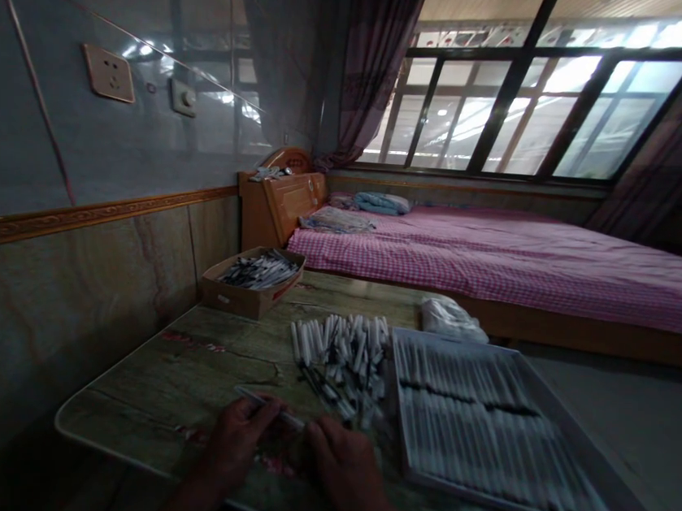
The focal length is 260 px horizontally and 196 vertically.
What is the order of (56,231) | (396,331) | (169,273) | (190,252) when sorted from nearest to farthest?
(56,231) < (396,331) < (169,273) < (190,252)

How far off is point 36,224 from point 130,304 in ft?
1.091

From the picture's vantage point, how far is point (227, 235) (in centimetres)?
100.3

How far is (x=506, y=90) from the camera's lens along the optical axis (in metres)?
2.046

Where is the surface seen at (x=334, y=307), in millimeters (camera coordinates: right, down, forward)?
(-19, 183, 706)

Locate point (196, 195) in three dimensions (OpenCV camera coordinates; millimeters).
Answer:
(-444, -246, 715)

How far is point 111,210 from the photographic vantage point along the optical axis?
453mm

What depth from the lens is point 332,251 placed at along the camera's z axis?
105.4cm

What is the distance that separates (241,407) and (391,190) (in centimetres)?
275.0

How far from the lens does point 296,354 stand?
1.700 ft

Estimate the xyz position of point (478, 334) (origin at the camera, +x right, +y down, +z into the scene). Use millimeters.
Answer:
(284, 220, 613)

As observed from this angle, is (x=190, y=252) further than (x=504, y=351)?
Yes

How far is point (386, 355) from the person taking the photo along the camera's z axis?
54.8cm

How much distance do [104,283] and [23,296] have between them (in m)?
0.140

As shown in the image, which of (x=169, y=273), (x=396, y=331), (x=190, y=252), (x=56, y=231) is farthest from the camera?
(x=190, y=252)

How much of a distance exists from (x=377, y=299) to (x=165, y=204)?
685mm

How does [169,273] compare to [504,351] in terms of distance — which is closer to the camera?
[504,351]

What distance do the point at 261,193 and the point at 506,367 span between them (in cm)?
96.8

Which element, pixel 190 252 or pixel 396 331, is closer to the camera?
pixel 396 331

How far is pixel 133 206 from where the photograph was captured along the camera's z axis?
499 mm

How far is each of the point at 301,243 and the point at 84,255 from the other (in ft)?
2.352

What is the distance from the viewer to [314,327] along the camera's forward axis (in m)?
0.598

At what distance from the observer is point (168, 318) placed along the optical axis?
0.728 m
